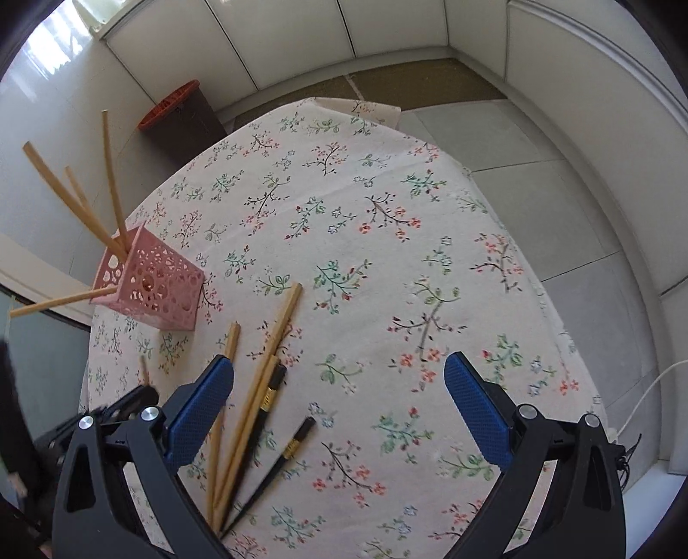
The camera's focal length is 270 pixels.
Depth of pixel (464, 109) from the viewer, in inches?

approx. 24.2in

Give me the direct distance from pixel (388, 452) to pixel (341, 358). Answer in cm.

approx. 8.1cm

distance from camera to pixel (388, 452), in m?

approx. 0.161m

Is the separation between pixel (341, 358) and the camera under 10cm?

no

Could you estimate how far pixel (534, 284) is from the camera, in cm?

approx. 18.8cm

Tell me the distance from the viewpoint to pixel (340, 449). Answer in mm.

approx. 169mm

